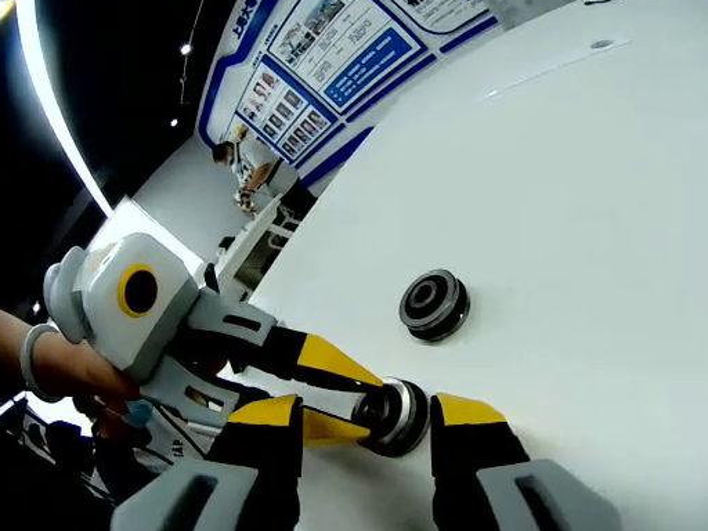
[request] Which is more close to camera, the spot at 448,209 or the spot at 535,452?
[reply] The spot at 535,452, by the look of it.
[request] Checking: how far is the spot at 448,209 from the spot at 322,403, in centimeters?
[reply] About 19.4 centimetres, straight-line.
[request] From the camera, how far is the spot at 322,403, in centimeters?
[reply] Roughly 20.4 centimetres.
